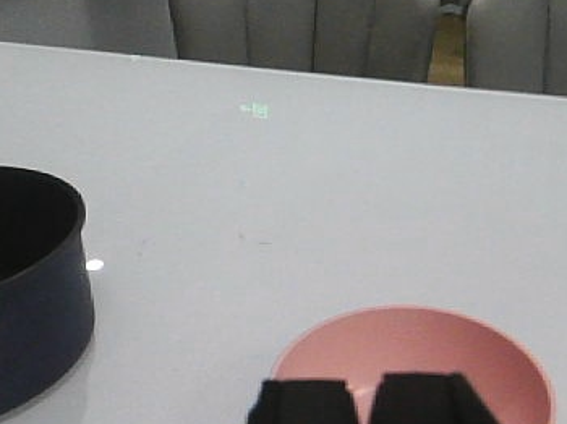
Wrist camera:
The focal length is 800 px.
Need depth of the spot at (x=219, y=115) from the camera. Use m. Answer: 0.85
Which of these two is further from the camera: the spot at (x=230, y=258), the spot at (x=287, y=68)? Answer: spot at (x=287, y=68)
what is distance between the spot at (x=287, y=68) and the spot at (x=264, y=63)
Use m. Answer: 0.04
Depth estimate for the spot at (x=417, y=311), please. Use m. Answer: 0.43
Let me know the depth of the spot at (x=264, y=63). Use m. Answer: 1.47
Need depth of the spot at (x=545, y=8) from the camera. Use m. Answer: 1.22
The spot at (x=255, y=20) closer than 2m to the lens? Answer: Yes.
